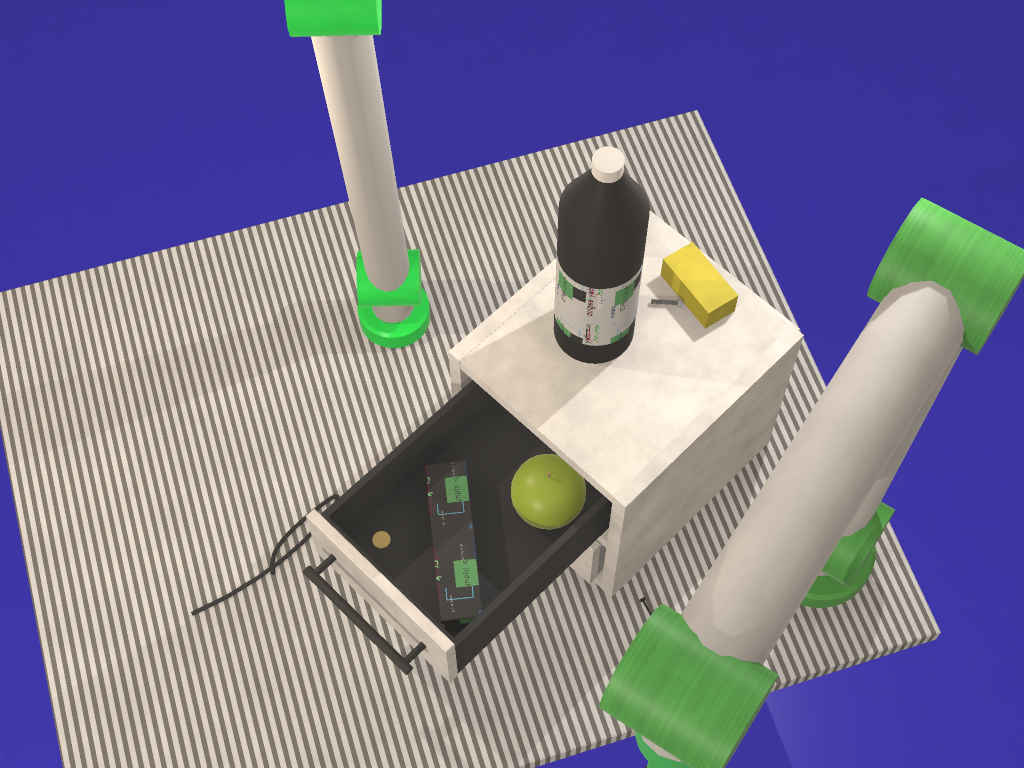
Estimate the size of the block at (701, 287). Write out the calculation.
Physical size ≈ 9.0 cm
Endpoints: (673, 253), (725, 316)
Size in the image = √((725 - 673)² + (316 - 253)²) = 82 px
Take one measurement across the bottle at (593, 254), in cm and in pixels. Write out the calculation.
Physical size ≈ 8.5 cm
Endpoints: (557, 251), (643, 259)
Size in the image = √((643 - 557)² + (259 - 251)²) = 86 px
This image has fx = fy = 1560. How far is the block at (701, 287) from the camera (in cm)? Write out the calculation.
Depth = focal length · physical size / size in the image = 1560 · 9.0 / 82 = 171.2 cm
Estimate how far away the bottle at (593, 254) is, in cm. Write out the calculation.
Depth = focal length · physical size / size in the image = 1560 · 8.5 / 86 = 154.2 cm
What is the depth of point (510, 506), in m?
1.746
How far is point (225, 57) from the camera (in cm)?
311.2
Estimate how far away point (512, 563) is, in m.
1.714
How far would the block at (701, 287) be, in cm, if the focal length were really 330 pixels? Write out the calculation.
Depth = focal length · physical size / size in the image = 330 · 9.0 / 82 = 36.2 cm
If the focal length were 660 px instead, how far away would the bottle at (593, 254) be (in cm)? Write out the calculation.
Depth = focal length · physical size / size in the image = 660 · 8.5 / 86 = 65.2 cm
